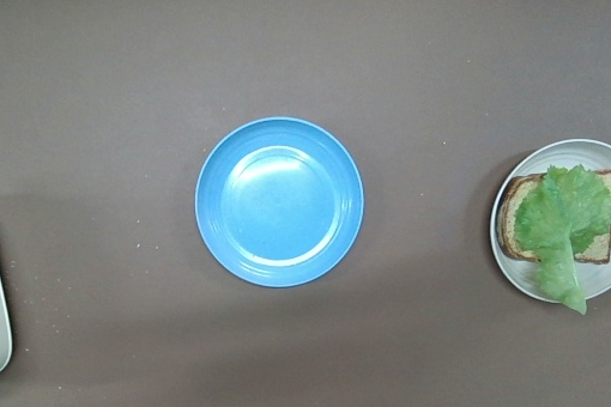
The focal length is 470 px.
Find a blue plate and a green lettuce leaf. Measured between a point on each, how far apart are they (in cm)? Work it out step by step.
Blue plate: pixel (280, 198), depth ≈ 56.4 cm
Green lettuce leaf: pixel (570, 208), depth ≈ 52.5 cm
Offset across the image ≈ 33.0 cm
Depth offset = 56.4 − 52.5 = 3.9 cm
Distance = √(offset across the image² + depth offset²) = √(33.0² + 3.9²) = 33.2 cm
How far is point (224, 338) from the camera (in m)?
0.594
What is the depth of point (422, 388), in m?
0.609
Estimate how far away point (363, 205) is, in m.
0.553
